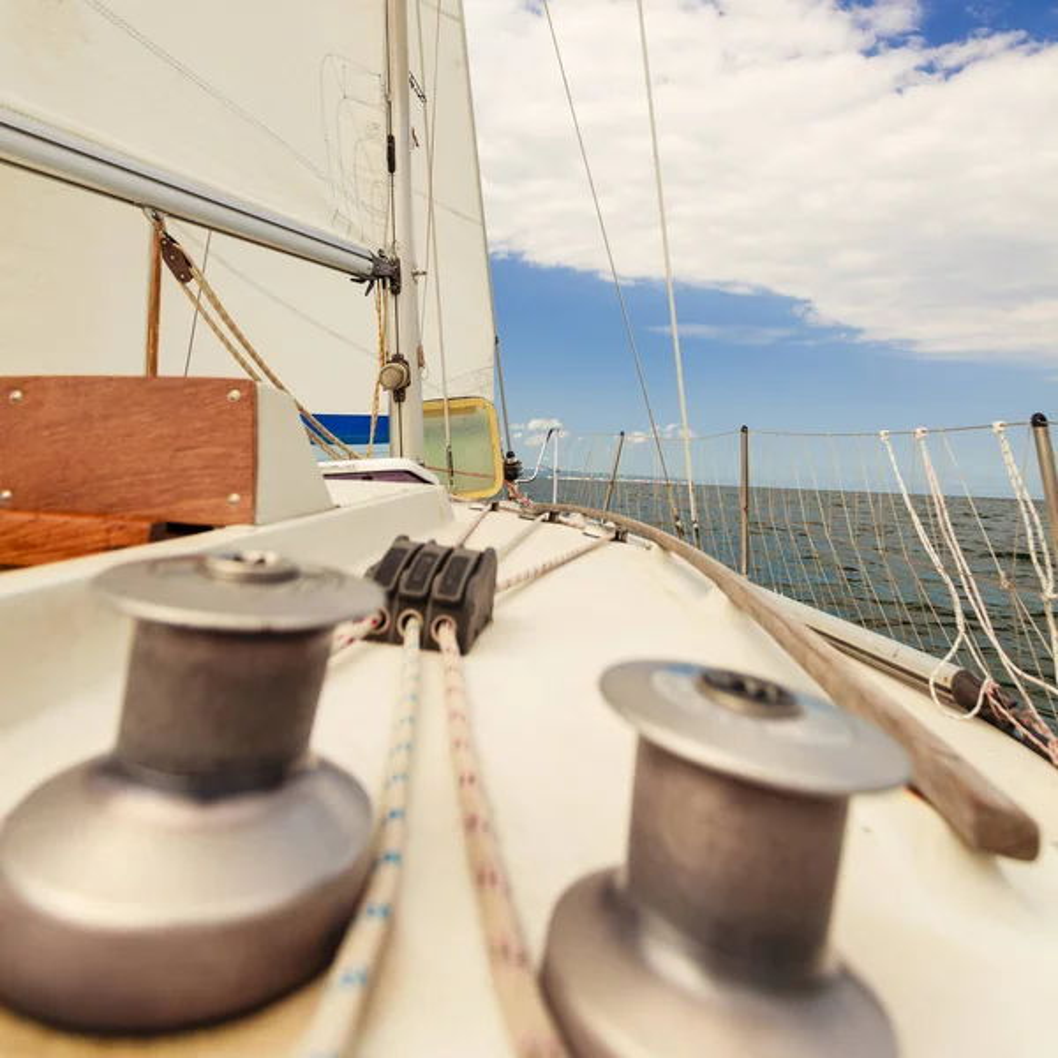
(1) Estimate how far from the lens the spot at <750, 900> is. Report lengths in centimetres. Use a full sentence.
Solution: The camera sees the spot at <750, 900> at a depth of 23.5 centimetres.
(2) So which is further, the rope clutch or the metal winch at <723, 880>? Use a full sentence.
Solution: In terms of distance to the camera, between the rope clutch and the metal winch at <723, 880> the larger belongs to the rope clutch.
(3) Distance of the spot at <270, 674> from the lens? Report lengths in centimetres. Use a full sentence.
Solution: The estimated depth of the spot at <270, 674> from the camera is 26.3 centimetres.
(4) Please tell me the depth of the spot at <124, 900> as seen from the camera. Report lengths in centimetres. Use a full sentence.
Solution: The spot at <124, 900> is at a depth of 23.5 centimetres.
